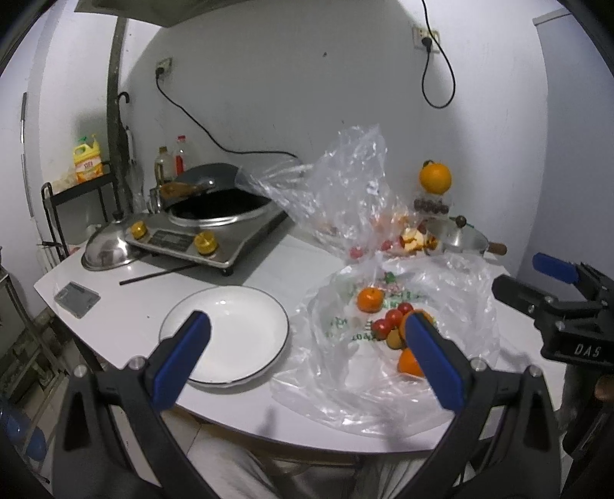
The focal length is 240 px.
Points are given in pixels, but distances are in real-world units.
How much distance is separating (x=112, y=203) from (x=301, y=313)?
1157 mm

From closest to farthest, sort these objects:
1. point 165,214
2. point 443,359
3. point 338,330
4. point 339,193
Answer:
point 443,359 → point 338,330 → point 339,193 → point 165,214

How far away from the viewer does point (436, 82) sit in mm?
521

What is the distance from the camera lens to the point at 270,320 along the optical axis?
317mm

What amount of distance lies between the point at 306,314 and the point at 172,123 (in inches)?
35.95

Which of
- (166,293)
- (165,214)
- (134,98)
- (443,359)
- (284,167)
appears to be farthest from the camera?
(134,98)

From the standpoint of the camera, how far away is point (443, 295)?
33.4 cm

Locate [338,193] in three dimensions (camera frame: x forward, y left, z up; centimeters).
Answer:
(46.2, -6.5, 11.0)

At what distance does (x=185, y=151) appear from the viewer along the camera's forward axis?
0.73 metres

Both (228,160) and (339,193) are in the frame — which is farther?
(228,160)

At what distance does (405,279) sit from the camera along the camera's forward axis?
36.8cm

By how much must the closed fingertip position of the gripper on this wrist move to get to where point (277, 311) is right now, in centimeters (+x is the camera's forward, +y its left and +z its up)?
(18.7, 3.9, -5.2)

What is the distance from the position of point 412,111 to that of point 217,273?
0.71m

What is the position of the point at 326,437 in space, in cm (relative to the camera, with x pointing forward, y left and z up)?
(18.1, -2.1, -19.1)

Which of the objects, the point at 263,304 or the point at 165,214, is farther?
the point at 165,214

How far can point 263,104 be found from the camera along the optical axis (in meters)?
0.67

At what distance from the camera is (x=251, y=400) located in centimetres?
21.8

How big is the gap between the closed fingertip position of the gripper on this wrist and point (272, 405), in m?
0.17

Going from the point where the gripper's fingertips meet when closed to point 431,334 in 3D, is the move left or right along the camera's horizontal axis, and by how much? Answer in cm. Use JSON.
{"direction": "right", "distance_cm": 5.6}

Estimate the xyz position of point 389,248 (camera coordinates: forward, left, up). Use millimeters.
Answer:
(486, -180, -1)

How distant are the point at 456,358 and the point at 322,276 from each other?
1.244 ft

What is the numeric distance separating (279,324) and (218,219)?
26.3 cm

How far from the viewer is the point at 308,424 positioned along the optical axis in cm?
19.4

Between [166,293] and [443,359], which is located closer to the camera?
[443,359]

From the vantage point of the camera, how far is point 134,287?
38.7 cm

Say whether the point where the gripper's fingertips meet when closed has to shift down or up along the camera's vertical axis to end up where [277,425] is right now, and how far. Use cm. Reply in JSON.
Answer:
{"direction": "down", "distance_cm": 14.9}

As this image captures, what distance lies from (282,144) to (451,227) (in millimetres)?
571
